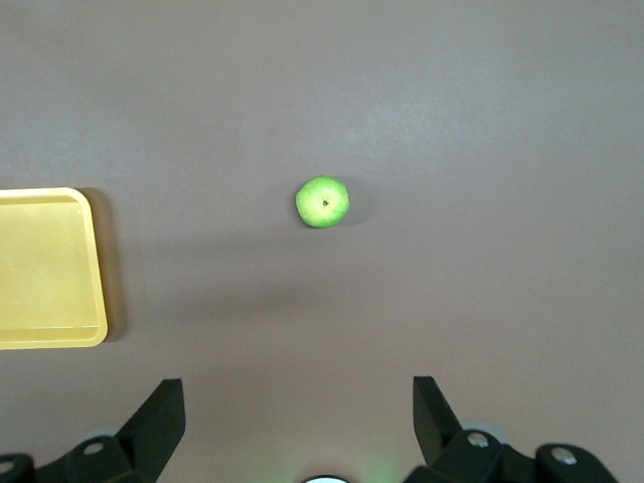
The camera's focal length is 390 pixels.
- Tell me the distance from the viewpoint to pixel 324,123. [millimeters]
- 593mm
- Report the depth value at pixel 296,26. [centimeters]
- 56.9cm
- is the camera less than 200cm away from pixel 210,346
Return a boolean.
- true
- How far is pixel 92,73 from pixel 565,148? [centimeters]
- 73.2cm
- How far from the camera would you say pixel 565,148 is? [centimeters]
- 58.7cm
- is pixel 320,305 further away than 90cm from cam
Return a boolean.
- false
